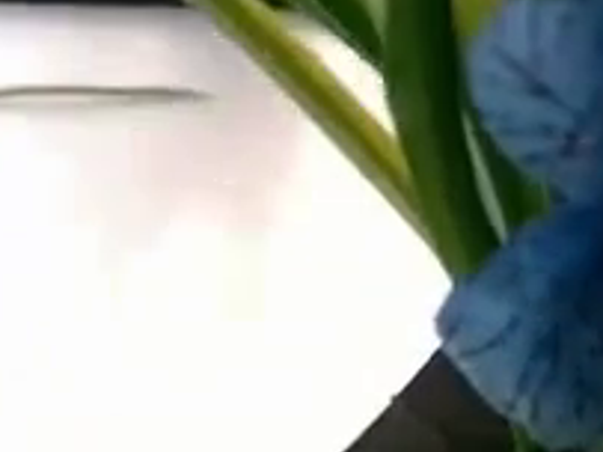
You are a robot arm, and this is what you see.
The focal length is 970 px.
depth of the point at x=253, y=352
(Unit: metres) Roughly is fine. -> 0.48 m
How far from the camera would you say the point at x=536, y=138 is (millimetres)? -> 67 mm
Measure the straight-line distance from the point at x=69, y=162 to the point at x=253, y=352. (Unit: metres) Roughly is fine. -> 0.17 m
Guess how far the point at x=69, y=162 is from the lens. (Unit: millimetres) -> 567 mm
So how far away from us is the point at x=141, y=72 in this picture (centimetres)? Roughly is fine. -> 62 cm
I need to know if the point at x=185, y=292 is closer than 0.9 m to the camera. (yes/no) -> Yes
